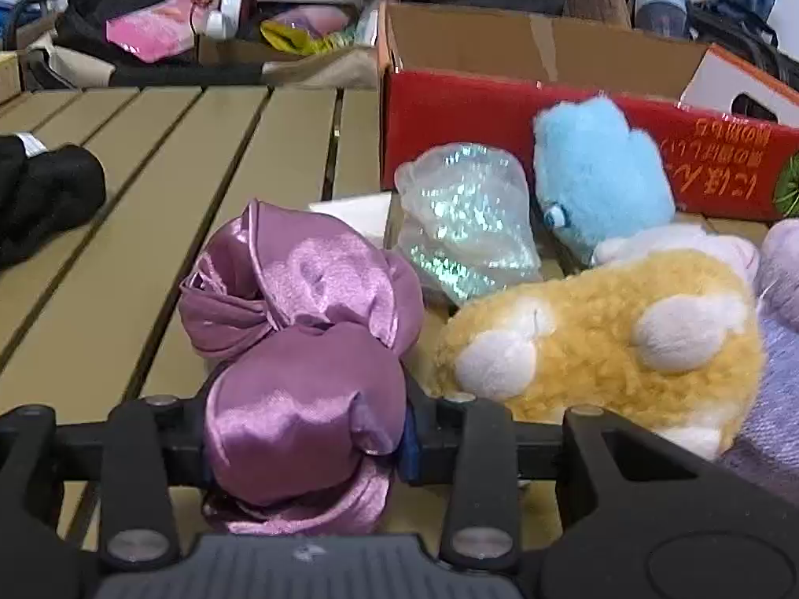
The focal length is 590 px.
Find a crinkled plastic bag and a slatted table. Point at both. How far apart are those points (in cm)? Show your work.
Crinkled plastic bag: pixel (465, 221), depth ≈ 21.3 cm
Slatted table: pixel (1, 347), depth ≈ 21.4 cm
Offset across the image ≈ 19.1 cm
Depth offset = 21.4 - 21.3 = 0.1 cm
Total distance = sqrt(offset across the image^2 + depth offset^2) = sqrt(19.1^2 + 0.1^2) = 19.1 cm
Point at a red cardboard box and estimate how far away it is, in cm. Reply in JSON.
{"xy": [713, 164], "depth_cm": 28.8}
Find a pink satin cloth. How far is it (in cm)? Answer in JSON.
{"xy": [301, 332], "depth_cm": 13.1}
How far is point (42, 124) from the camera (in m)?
0.44
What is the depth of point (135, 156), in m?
0.38
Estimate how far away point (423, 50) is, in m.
0.50
